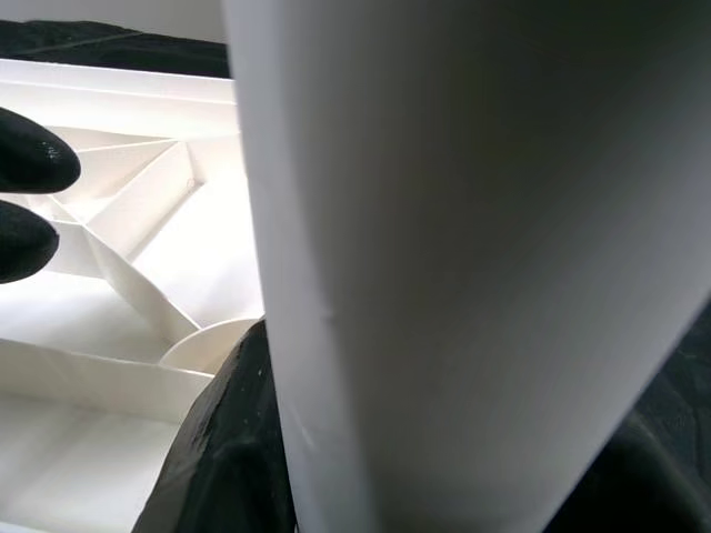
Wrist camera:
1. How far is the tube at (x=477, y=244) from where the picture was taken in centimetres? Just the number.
4.6
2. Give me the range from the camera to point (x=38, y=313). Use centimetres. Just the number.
19.8
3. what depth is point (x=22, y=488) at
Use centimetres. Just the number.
14.2
